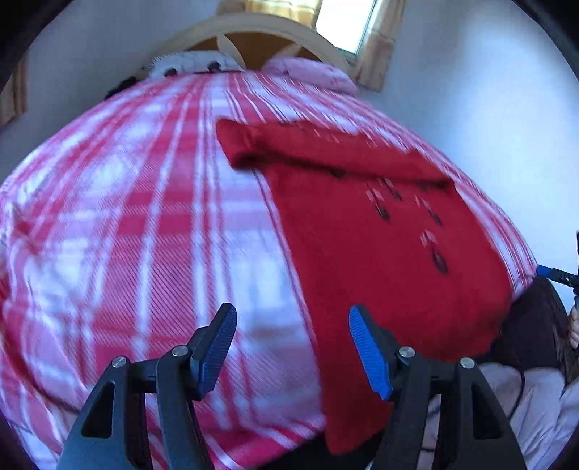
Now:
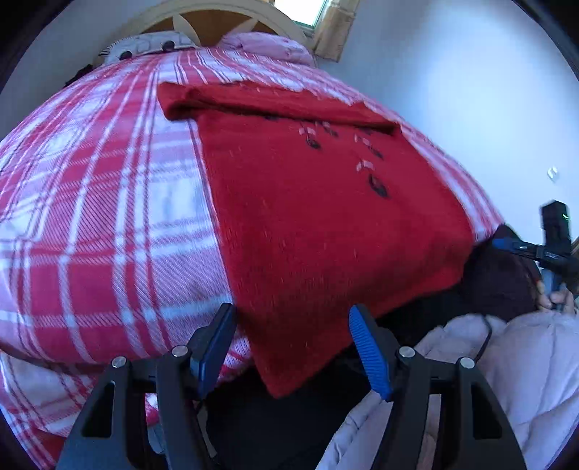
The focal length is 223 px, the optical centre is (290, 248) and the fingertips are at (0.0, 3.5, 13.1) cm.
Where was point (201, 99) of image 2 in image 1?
[269, 151]
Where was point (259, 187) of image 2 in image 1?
[339, 271]
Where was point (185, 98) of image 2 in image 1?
[252, 148]
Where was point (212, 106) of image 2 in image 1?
[280, 159]
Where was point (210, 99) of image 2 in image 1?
[278, 152]
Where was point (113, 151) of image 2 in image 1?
[176, 205]
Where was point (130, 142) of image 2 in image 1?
[195, 195]
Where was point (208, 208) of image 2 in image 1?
[297, 299]
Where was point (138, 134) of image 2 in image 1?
[202, 184]
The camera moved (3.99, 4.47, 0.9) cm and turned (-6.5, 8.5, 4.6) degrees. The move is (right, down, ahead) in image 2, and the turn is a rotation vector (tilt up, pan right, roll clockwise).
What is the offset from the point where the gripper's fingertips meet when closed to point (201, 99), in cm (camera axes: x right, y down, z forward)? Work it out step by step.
Same point in image 1: (269, 151)
Lens distortion: too large to triangulate
Estimated depth: about 21.8 cm
Right of the camera: about -11.3 cm
Down from the camera: about -18.8 cm
Offset = (right, down, depth) - fingertips = (-11.3, -18.8, 21.8) - (0.0, 3.5, 13.1) = (-11.3, -22.3, 8.7) cm
Is that point where the fingertips would close? no
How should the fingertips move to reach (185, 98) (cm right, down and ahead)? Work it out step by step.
Same point in image 1: (252, 148)
Lens distortion: too large to triangulate
Estimated depth: about 20.6 cm
Right of the camera: about -13.1 cm
Down from the camera: about -18.7 cm
Offset = (right, down, depth) - fingertips = (-13.1, -18.7, 20.6) - (0.0, 3.5, 13.1) = (-13.1, -22.2, 7.5) cm
Is that point where the fingertips would close? no
